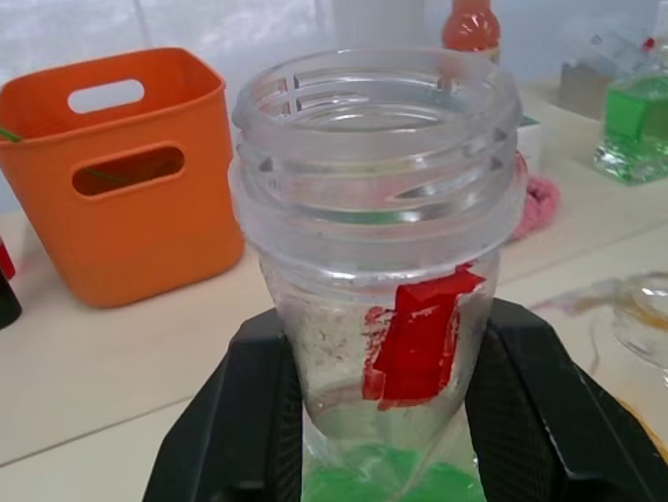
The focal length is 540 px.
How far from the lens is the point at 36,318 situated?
0.439 meters

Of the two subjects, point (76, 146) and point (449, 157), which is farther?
point (76, 146)

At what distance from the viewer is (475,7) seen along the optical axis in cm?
55.2

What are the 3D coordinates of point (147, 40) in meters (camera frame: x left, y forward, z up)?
(0.237, 0.688, 0.267)

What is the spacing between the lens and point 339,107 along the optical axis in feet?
0.268

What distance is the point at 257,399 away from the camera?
0.214ft

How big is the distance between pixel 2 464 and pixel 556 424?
357mm

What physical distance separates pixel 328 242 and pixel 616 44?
0.675 metres

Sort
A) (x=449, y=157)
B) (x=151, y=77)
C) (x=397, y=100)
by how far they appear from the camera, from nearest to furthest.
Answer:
(x=449, y=157)
(x=397, y=100)
(x=151, y=77)

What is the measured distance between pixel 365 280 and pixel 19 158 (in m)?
0.357

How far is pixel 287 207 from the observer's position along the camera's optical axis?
6.4 centimetres

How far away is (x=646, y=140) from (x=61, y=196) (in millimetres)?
491

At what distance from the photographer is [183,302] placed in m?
0.432

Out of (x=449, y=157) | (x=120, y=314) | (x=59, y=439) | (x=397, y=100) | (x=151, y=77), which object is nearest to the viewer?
(x=449, y=157)

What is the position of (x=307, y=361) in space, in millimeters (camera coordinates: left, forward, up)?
(4, 75, -15)

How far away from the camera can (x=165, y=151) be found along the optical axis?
37.9cm

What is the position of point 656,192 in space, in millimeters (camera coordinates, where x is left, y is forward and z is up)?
(-295, 497, 53)

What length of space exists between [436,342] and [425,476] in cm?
4.1

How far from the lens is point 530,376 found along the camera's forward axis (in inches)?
2.62

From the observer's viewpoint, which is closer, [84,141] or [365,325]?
[365,325]

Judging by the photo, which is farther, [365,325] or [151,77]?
[151,77]

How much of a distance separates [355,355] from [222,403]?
0.018 metres

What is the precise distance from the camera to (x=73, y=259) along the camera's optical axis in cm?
38.9
